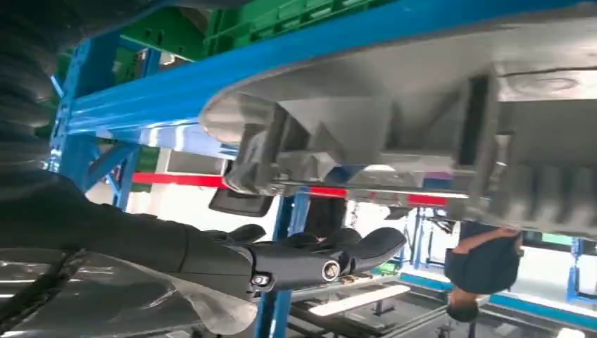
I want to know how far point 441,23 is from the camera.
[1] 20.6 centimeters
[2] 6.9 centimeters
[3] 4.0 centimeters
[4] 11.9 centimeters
4
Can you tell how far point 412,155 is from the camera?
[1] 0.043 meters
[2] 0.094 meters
2
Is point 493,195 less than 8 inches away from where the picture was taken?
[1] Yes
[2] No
1
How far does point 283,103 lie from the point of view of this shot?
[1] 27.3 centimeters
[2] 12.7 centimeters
2
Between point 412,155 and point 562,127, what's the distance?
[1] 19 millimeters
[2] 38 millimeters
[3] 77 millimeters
2
